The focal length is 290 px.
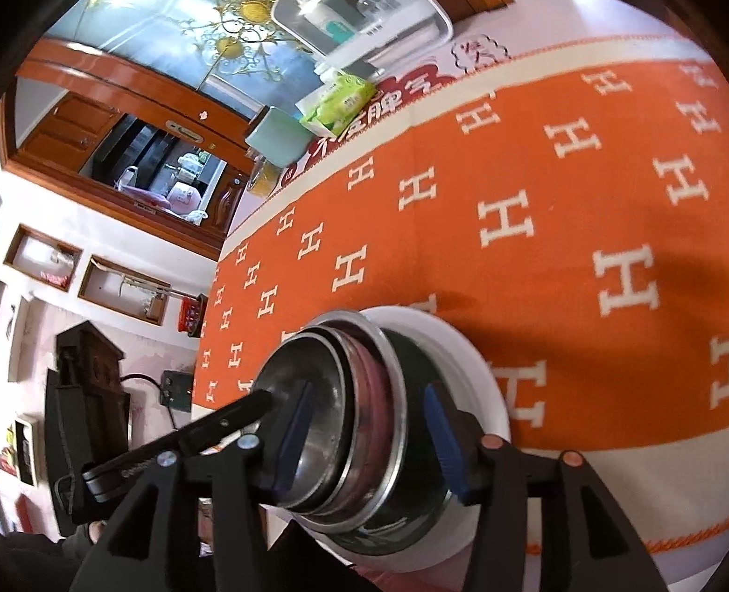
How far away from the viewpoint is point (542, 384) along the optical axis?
0.491 feet

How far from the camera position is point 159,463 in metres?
0.060

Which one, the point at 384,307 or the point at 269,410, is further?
the point at 384,307

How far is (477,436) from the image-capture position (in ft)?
0.264

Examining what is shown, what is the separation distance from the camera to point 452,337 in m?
0.186

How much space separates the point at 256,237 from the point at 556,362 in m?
0.555

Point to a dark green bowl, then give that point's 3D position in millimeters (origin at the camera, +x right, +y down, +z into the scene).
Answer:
[414, 364], at (30, 40, 163)

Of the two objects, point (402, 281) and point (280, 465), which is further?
point (402, 281)

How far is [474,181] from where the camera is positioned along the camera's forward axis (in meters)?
0.237

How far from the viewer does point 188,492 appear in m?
0.058

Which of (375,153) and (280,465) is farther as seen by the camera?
(375,153)

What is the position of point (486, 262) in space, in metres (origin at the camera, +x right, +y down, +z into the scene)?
(0.094, -0.027, 0.206)

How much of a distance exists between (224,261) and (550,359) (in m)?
0.715

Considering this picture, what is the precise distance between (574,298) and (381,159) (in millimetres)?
291

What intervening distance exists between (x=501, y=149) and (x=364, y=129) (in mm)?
263

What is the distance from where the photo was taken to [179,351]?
152.1cm

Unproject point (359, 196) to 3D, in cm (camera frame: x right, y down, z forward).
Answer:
(-0.7, -12.8, 35.0)

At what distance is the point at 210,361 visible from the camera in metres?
0.530
